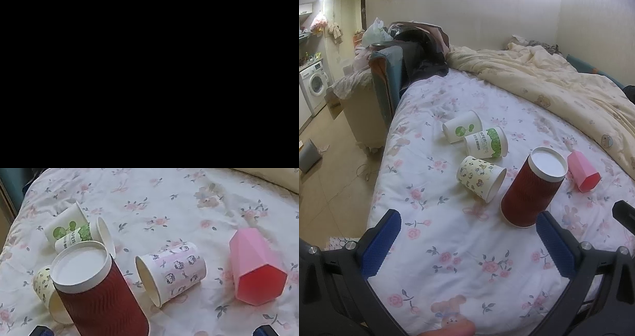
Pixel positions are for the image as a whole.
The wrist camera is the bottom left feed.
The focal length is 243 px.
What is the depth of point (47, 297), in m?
0.282
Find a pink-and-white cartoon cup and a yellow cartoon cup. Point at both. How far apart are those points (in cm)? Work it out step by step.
Pink-and-white cartoon cup: at (173, 271), depth ≈ 27.9 cm
Yellow cartoon cup: at (47, 287), depth ≈ 28.9 cm
Difference in the image plane ≈ 16.0 cm
Depth difference = 28.9 - 27.9 = 1.0 cm
Total distance = √(difference in the image plane² + depth difference²) = √(16.0² + 1.0²) = 16.0 cm
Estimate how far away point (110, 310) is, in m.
0.221
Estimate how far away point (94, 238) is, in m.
0.350
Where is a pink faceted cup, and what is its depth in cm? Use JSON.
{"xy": [257, 269], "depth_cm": 25.3}
